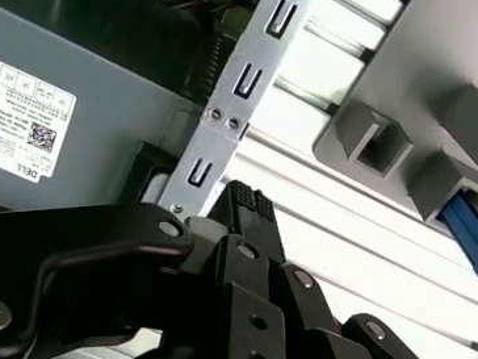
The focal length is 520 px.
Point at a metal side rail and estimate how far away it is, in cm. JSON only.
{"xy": [234, 83], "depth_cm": 17.5}
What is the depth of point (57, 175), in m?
0.21
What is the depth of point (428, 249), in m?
0.41
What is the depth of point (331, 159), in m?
0.37
